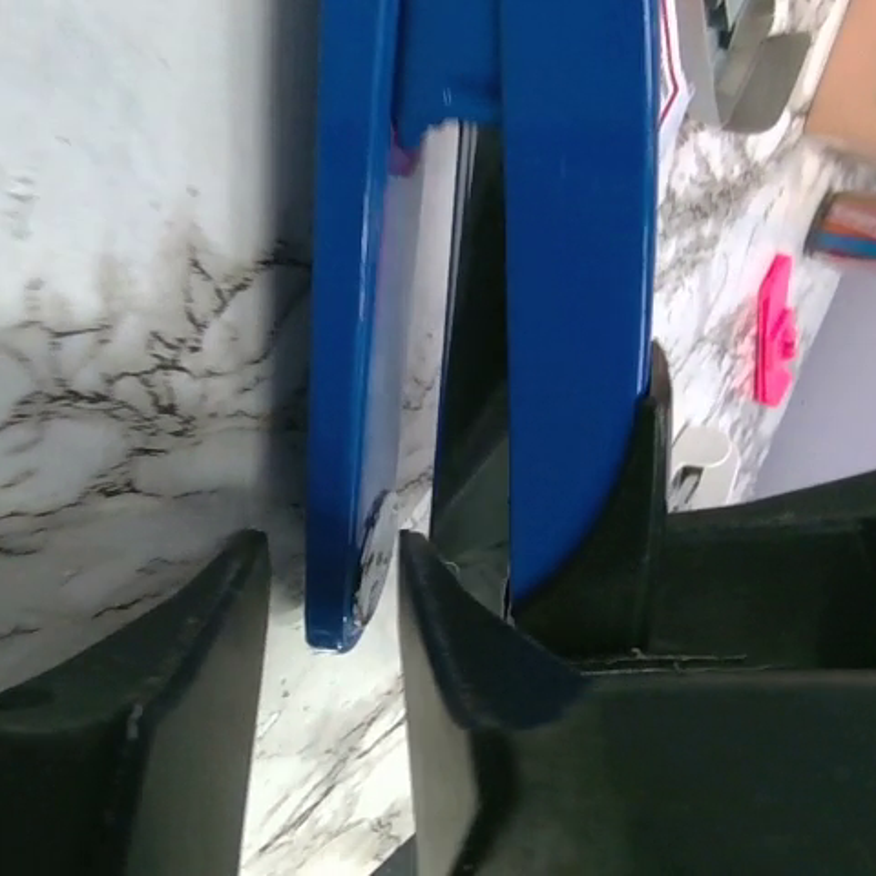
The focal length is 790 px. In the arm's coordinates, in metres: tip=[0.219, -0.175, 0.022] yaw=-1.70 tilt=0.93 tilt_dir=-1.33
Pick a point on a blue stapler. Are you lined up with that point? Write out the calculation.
Blue stapler: pixel (530, 72)
Where the gripper would land if lowered straight down: (329, 547)
Gap right in the image: about 0.015 m
Gap up in the image: about 0.083 m
Image right, in the arm's axes = (cos(yaw), sin(yaw)) = (cos(-1.70), sin(-1.70)) = (-0.129, -0.992)
Image up, in the arm's axes = (-sin(yaw), cos(yaw)) = (0.992, -0.129)
Move = gap right * image right + gap up * image up = 0.015 * (-0.129, -0.992) + 0.083 * (0.992, -0.129) = (0.080, -0.026) m
New position = tip + move = (0.219, -0.175) + (0.080, -0.026) = (0.299, -0.201) m
Distance to move = sqrt(0.080^2 + (-0.026)^2) = 0.084 m
Lined up (within 0.02 m)? 0.084 >= 0.02, so no
